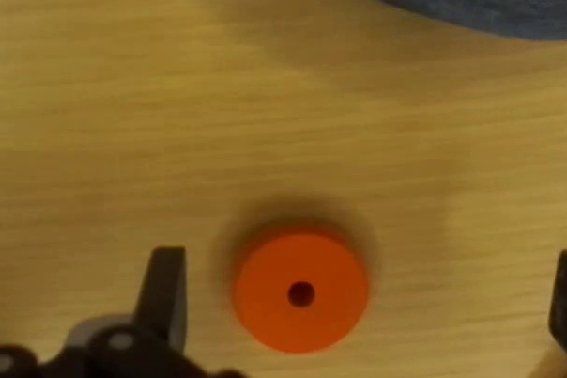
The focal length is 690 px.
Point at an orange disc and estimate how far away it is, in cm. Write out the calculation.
Position in the image: (302, 269)
Edges: (229, 286), (369, 286)
Span in the image = 369 − 229 = 140 px
Real span ≈ 3.8 cm
Depth = focal length × real span ÷ span in the image = 690 × 3.8 ÷ 140 = 18.7 cm
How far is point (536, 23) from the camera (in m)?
0.126
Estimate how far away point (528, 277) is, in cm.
19.4
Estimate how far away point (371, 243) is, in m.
0.191
